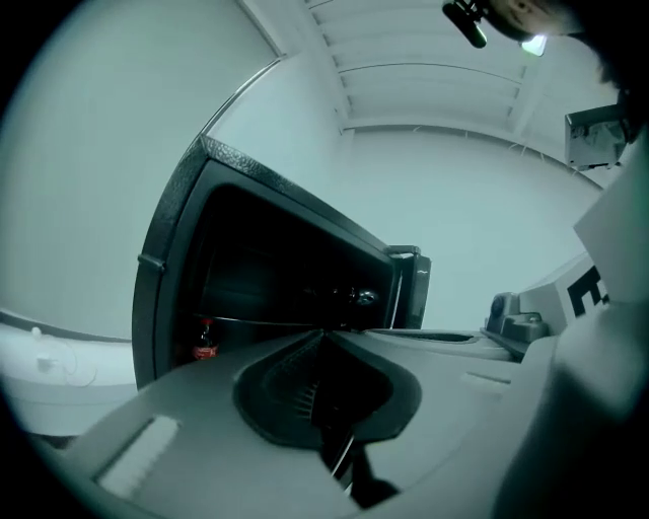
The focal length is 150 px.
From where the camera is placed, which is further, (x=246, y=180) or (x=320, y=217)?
(x=320, y=217)

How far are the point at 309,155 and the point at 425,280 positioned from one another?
114.7 centimetres

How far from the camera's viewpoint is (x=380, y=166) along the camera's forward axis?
49.22 inches

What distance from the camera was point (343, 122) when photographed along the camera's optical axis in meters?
1.412

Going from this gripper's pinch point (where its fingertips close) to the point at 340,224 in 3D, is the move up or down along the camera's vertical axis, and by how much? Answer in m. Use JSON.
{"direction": "up", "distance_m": 0.093}

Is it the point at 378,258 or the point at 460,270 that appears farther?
the point at 460,270

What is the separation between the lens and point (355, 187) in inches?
50.67

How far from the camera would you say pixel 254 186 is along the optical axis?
0.121m

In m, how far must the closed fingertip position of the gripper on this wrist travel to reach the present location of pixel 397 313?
0.212

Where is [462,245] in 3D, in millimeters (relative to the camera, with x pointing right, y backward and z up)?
(968, -860, 75)

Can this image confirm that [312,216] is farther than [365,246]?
No

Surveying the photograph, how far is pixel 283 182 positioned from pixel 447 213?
1283 millimetres

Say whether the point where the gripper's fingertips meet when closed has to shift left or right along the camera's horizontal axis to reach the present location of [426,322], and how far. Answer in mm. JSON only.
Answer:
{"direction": "right", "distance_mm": 653}

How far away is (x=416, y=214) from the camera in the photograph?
103.8 cm

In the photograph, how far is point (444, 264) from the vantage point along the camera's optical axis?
88.8 cm

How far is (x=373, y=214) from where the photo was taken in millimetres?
1164

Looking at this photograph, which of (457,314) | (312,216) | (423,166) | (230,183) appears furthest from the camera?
(423,166)

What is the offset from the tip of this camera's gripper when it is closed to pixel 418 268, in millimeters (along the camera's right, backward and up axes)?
(171, -156, 31)

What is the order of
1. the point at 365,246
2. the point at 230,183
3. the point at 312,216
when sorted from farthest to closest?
the point at 365,246, the point at 312,216, the point at 230,183

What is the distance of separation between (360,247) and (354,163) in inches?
58.26

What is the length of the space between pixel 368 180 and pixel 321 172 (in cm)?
41.9

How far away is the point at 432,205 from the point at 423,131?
99.5 cm

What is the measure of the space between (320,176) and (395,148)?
2.736 ft

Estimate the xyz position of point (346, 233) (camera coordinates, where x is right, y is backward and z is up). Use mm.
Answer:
(28, -195, 30)

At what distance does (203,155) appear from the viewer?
0.091 metres

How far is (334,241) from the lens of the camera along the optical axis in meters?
0.197

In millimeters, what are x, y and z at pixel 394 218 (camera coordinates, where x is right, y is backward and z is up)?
(536, -1093, 291)
